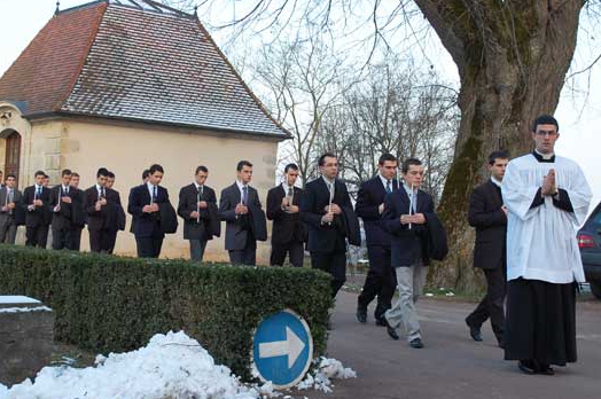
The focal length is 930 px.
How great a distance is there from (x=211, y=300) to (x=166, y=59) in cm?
2285

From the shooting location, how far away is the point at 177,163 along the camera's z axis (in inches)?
1078

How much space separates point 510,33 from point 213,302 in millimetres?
11152

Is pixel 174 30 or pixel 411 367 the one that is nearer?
pixel 411 367

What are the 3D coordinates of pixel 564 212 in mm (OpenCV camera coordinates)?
(2493, 124, 8880)

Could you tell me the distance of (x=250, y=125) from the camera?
95.5 ft

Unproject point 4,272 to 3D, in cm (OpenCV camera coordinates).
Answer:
(-362, 89, 1133)

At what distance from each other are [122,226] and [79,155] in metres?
8.61

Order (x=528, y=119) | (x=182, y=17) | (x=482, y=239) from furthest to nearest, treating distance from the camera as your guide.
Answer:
(x=182, y=17) > (x=528, y=119) > (x=482, y=239)

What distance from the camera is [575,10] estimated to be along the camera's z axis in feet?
57.1

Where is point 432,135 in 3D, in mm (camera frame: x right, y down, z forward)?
(6662, -3204, 47133)

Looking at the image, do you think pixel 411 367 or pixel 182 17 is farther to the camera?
pixel 182 17

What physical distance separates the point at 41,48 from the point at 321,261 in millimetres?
21644

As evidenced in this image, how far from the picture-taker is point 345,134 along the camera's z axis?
4968cm

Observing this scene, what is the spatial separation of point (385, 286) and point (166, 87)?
17.9m

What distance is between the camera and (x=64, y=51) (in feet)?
94.4

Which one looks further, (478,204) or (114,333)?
(478,204)

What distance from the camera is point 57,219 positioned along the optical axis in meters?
18.9

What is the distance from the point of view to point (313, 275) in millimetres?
7805

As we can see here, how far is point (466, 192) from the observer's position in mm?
17707

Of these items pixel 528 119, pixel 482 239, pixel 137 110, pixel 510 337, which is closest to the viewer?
pixel 510 337

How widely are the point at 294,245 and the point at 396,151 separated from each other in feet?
116

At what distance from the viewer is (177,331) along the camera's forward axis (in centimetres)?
795
